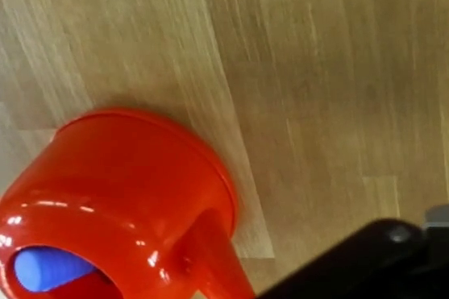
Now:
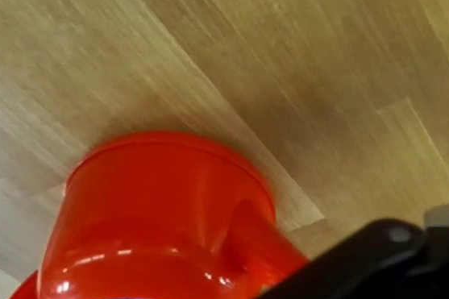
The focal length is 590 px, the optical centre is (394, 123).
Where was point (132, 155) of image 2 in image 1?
[132, 127]
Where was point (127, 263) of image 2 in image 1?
[84, 221]
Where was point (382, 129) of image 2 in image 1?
[361, 195]
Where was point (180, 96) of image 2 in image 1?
[197, 94]
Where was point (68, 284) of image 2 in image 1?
[20, 219]
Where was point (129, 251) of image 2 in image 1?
[91, 210]
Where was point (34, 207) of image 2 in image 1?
[15, 140]
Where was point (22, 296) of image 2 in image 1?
out of view
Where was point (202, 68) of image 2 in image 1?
[228, 77]
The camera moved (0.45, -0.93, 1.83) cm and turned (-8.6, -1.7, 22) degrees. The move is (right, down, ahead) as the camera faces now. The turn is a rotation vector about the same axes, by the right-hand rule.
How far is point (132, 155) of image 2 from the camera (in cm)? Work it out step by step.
In image 1: (132, 127)
Lens distortion: small
Corrected for the turn = (132, 127) rotated by (8.6, 1.7, -22) degrees = (156, 134)
Parallax in x = 156 − 132 = 24 px
Pixels from centre = 156 − 394 = -238 px
Depth = (focal length × move right − pixels from centre × move ahead) ÷ parallax = (590 × 0.45 − (-238) × 1.83) ÷ 24 = (265.5 − (-435.54)) ÷ 24 = 701.04 ÷ 24 = 29.2 cm
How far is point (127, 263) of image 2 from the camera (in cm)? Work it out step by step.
In image 1: (84, 221)
Lens distortion: small
Corrected for the turn = (84, 221) rotated by (8.6, 1.7, -22) degrees = (154, 234)
Parallax in y = 234 − 263 = -29 px
Pixels from centre = 234 − 123 = 111 px
Depth = (focal length × move down − pixels from centre × move ahead) ÷ parallax = (590 × (-0.93) − 111 × 1.83) ÷ (-29) = (-548.7 − 203.13) ÷ (-29) = -751.83 ÷ (-29) = 25.9 cm
